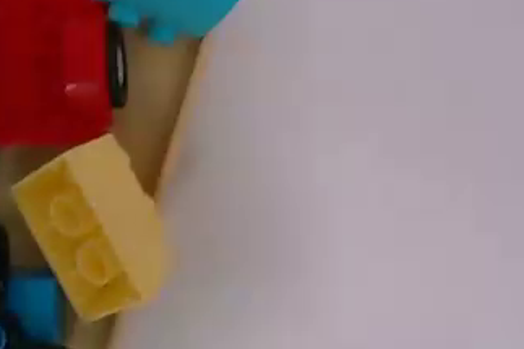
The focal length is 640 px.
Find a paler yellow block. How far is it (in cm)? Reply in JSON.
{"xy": [94, 231], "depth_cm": 18.7}
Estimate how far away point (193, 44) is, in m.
0.214
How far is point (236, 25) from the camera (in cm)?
21.9
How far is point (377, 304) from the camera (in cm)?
22.7
